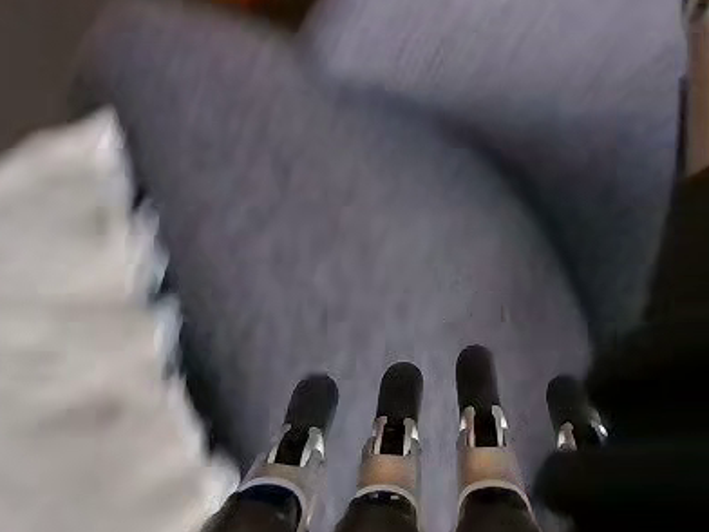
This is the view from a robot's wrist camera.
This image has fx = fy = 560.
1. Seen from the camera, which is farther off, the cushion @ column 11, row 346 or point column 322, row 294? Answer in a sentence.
Out of the cushion @ column 11, row 346 and point column 322, row 294, the one further from the camera is point column 322, row 294.
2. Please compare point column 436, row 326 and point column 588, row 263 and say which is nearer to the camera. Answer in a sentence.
Point column 436, row 326 and point column 588, row 263 differ in depth, and the closer of them is point column 436, row 326.
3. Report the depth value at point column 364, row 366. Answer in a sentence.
The range from the camera to point column 364, row 366 is 425 mm.
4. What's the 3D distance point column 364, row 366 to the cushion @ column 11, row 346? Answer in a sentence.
The real-world distance between point column 364, row 366 and the cushion @ column 11, row 346 is approximately 218 mm.
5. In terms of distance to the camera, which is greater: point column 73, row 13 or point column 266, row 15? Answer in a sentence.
Between point column 73, row 13 and point column 266, row 15, the object deeper in the scene is point column 266, row 15.
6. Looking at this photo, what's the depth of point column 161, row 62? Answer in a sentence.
The distance between the lens and point column 161, row 62 is 468 mm.
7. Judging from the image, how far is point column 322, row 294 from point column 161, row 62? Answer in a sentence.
The distance of point column 322, row 294 from point column 161, row 62 is about 227 mm.
